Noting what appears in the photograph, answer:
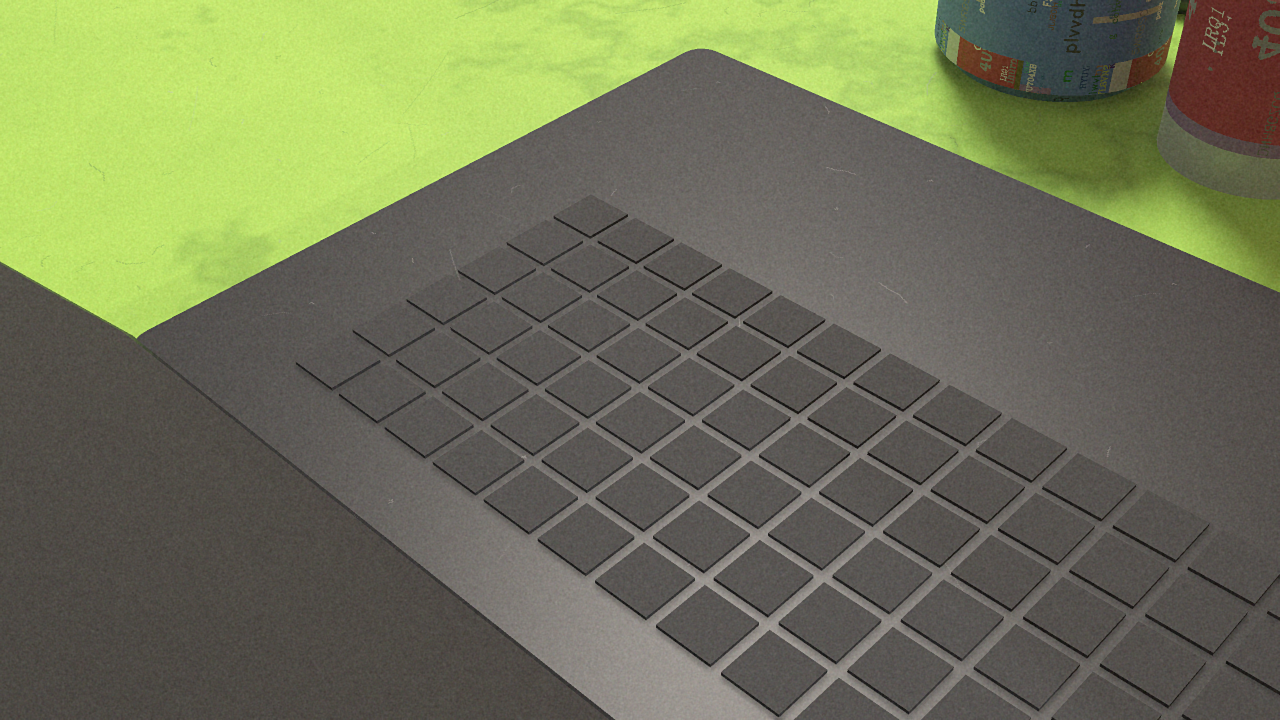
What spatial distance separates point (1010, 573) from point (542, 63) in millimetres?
293

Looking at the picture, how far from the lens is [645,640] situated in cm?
32.3

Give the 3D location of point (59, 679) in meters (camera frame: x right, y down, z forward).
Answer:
(-0.045, 0.025, 0.115)

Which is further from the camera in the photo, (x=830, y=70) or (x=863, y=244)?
(x=830, y=70)

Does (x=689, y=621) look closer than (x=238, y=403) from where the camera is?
Yes

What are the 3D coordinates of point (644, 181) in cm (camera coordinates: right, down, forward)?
(0.1, -5.6, 46.5)

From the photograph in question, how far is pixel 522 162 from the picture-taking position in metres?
0.475

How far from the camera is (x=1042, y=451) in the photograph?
1.200 ft

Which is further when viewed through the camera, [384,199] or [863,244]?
[384,199]

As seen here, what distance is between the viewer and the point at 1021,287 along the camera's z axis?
420 mm

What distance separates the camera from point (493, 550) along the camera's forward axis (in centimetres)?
34.4

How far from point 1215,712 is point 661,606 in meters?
0.117

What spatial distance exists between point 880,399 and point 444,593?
130mm

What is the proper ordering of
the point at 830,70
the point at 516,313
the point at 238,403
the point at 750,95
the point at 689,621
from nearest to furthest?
the point at 689,621
the point at 238,403
the point at 516,313
the point at 750,95
the point at 830,70

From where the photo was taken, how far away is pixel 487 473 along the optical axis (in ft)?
1.189

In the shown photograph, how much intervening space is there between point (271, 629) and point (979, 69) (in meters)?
0.406

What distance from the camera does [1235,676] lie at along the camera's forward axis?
31.3 centimetres

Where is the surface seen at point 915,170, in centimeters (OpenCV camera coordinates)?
(8.7, -6.0, 46.8)

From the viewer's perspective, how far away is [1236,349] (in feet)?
1.302

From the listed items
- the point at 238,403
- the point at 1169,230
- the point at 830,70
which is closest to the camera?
the point at 238,403

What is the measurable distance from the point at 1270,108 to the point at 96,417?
36.4cm

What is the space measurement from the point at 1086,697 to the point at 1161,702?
0.015 metres

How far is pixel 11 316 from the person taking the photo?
28.6 centimetres
